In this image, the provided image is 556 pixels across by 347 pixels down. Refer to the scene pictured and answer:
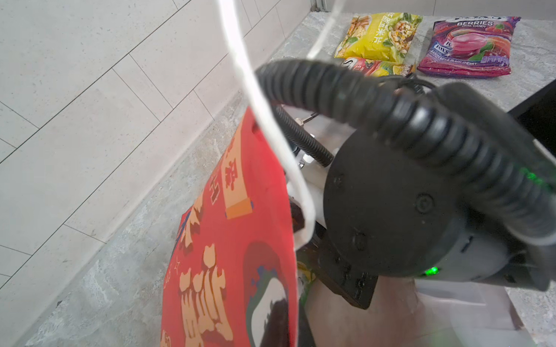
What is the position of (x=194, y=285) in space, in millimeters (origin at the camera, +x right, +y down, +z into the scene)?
(-49, 61, 149)

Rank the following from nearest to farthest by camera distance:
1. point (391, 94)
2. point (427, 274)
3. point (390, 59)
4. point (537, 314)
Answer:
point (391, 94)
point (427, 274)
point (537, 314)
point (390, 59)

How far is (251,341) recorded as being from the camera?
0.318ft

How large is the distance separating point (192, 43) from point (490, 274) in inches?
22.68

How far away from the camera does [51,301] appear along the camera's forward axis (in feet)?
1.456

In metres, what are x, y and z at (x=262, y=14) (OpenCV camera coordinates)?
(-0.038, -0.374, 0.619)

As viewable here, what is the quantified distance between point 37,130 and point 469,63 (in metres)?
0.728

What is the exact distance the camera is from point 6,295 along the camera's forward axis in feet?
1.463

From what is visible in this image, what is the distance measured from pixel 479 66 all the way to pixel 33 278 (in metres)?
0.873

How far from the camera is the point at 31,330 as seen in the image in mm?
425

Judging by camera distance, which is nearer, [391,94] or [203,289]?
[391,94]

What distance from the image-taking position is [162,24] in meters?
0.468

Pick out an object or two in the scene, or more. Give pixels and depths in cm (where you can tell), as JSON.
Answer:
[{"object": "bag", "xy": [224, 281], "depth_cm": 11.8}, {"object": "white cord", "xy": [232, 49]}]

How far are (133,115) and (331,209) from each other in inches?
19.55

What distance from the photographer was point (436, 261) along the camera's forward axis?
0.291ft

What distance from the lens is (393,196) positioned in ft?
0.316

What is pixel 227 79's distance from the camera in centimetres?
61.3

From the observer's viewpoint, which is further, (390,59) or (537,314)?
(390,59)
